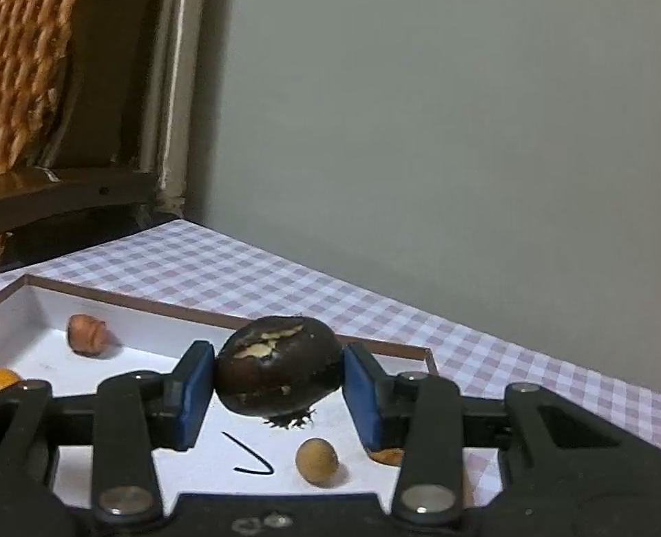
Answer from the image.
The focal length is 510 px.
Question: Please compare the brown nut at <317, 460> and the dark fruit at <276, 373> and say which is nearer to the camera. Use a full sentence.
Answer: In the comparison between the brown nut at <317, 460> and the dark fruit at <276, 373>, the closer to the camera is the dark fruit.

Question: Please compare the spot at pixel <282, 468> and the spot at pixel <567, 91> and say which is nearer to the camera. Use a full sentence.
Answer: In the comparison between the spot at pixel <282, 468> and the spot at pixel <567, 91>, the closer to the camera is the spot at pixel <282, 468>.

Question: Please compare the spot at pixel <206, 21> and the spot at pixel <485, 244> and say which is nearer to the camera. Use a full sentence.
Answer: In the comparison between the spot at pixel <206, 21> and the spot at pixel <485, 244>, the closer to the camera is the spot at pixel <485, 244>.

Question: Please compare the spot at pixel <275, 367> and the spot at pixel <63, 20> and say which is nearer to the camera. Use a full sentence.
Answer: In the comparison between the spot at pixel <275, 367> and the spot at pixel <63, 20>, the closer to the camera is the spot at pixel <275, 367>.

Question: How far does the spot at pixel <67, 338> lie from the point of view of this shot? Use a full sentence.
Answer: The camera's distance to the spot at pixel <67, 338> comes out to 34.7 cm.

